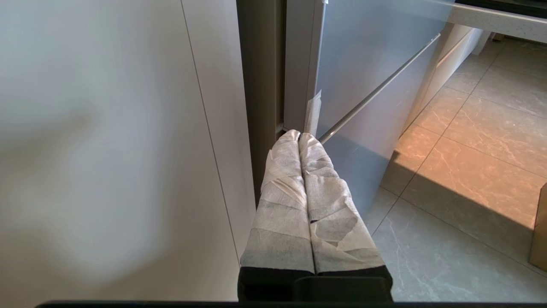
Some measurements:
Depth-wise, of point column 142, row 147 and point column 71, row 167, the nearer is point column 71, row 167.
In the comparison between point column 301, row 90 and point column 527, row 181, the closer to the camera is point column 301, row 90.
Point column 112, row 149 has a depth from the camera of 24.4 cm.
Between point column 301, row 90 and point column 527, row 181, the distance is 158.4 cm.
Seen from the camera, point column 278, row 12 lies at a depth of 27.6 cm.
